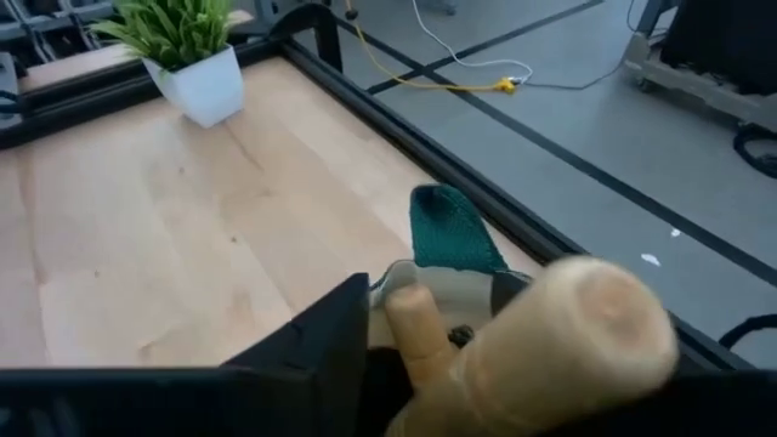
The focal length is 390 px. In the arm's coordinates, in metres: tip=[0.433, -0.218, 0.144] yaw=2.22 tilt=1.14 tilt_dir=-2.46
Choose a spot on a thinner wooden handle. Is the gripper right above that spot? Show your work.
Thinner wooden handle: at (412, 322)
Spot straight below the gripper: (428, 294)
Error right in the picture ≈ -0.005 m
Error up in the picture ≈ -0.008 m
Picture right, in the arm's axes = (cos(yaw), sin(yaw)) = (cos(2.22), sin(2.22)) = (-0.605, 0.797)
Picture up, in the arm's axes = (-sin(yaw), cos(yaw)) = (-0.797, -0.605)
Move = error right * picture right + error up * picture up = -0.005 * (-0.605, 0.797) + (-0.008) * (-0.797, -0.605) = (0.009, 0.001) m
Goal = tip + move = (0.433, -0.218) + (0.009, 0.001) = (0.442, -0.217) m
Length of the move = sqrt(0.009^2 + 0.001^2) = 0.009 m
Lined up (within 0.02 m)? 0.009 < 0.02, so yes
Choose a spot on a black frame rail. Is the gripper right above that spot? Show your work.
Black frame rail: at (357, 105)
Spot straight below the gripper: (428, 294)
Error right in the picture ≈ -0.053 m
Error up in the picture ≈ 0.310 m
Picture right, in the arm's axes = (cos(yaw), sin(yaw)) = (cos(2.22), sin(2.22)) = (-0.605, 0.797)
Picture up, in the arm's axes = (-sin(yaw), cos(yaw)) = (-0.797, -0.605)
Move = error right * picture right + error up * picture up = -0.053 * (-0.605, 0.797) + 0.310 * (-0.797, -0.605) = (-0.215, -0.230) m
Goal = tip + move = (0.433, -0.218) + (-0.215, -0.230) = (0.218, -0.448) m
Length of the move = sqrt((-0.215)^2 + (-0.230)^2) = 0.315 m
Lined up (within 0.02 m)? 0.315 >= 0.02, so no
